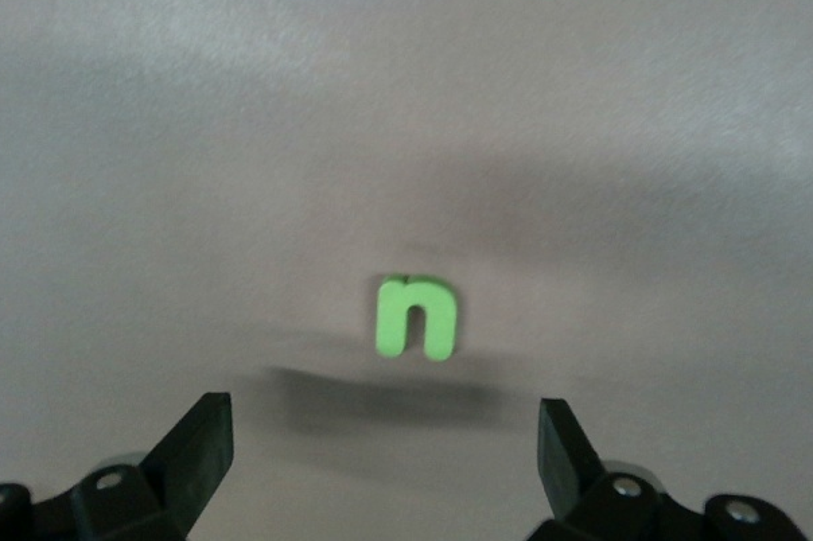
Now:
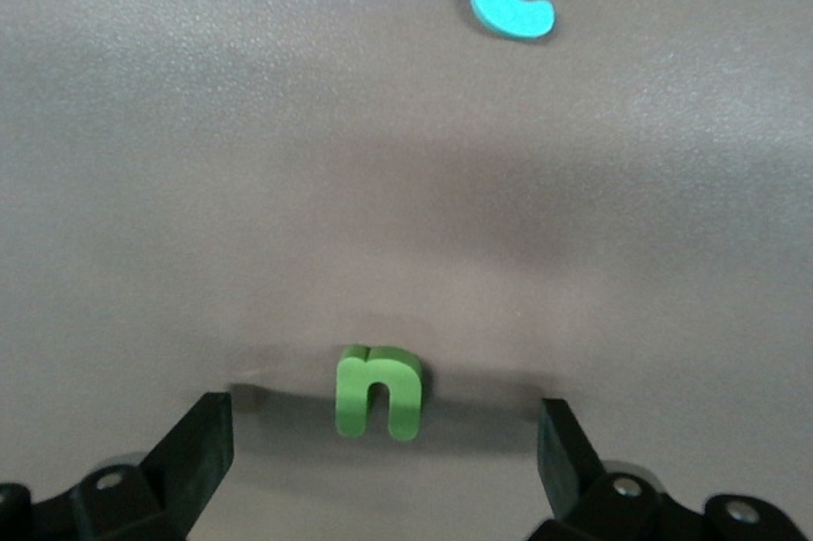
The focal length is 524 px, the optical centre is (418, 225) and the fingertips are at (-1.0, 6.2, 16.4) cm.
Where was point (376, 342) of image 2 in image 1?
[413, 271]
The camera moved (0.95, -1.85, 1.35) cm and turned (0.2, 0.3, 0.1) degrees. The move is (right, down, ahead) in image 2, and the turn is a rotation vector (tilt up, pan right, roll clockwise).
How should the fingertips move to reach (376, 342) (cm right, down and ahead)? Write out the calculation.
Same point in image 1: (413, 271)
Lens distortion: small
Without the rotation = (413, 271) rotated by (-0.2, -0.3, -0.1) degrees = (410, 273)
Shift in y = 273 − 342 = -69 px
Pixels from centre = 273 − 225 = 48 px
Depth = (focal length × move down − pixels from centre × move ahead) / shift = (524 × (-1.85) − 48 × 1.35) / (-69) = (-969.4 − 64.8) / (-69) = -1034.2 / (-69) = 15.0 cm
Right of the camera = (x − centre x) × depth / focal length = (376 − 418) × 15.0 / 524 = -1.2 cm
Down from the camera = (y − centre y) × depth / focal length = (342 − 225) × 15.0 / 524 = 3.3 cm
Offset = (right, down, depth) − fingertips = (-1.2, 3.3, 15.0) − (-1.0, 6.2, 16.4) = (-0.2, -2.9, -1.4) cm
Between the fingers? no
